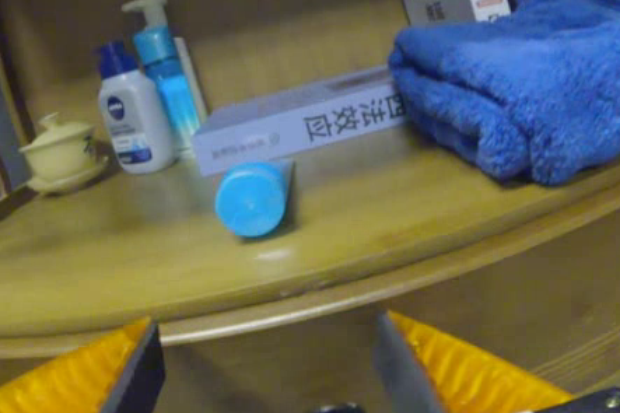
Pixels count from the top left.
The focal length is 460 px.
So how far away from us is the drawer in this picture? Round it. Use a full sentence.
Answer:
The depth of the drawer is 15 cm.
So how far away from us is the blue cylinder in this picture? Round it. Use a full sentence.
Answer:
The depth of the blue cylinder is 19 cm.
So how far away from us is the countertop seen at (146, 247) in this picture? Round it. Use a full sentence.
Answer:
The depth of the countertop is 22 cm.
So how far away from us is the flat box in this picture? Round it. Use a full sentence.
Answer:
The depth of the flat box is 32 cm.
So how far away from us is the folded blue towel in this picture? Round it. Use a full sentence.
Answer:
The depth of the folded blue towel is 14 cm.
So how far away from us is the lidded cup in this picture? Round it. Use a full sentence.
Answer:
The depth of the lidded cup is 40 cm.
